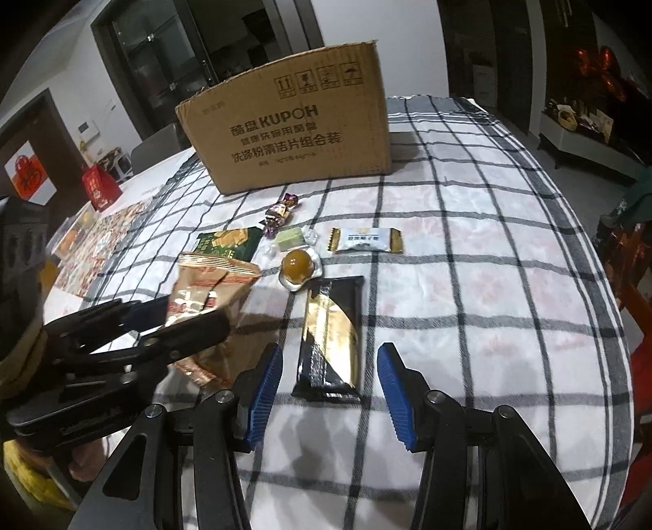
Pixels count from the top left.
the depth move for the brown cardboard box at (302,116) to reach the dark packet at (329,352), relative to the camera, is closer
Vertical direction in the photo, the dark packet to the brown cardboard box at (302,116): up.
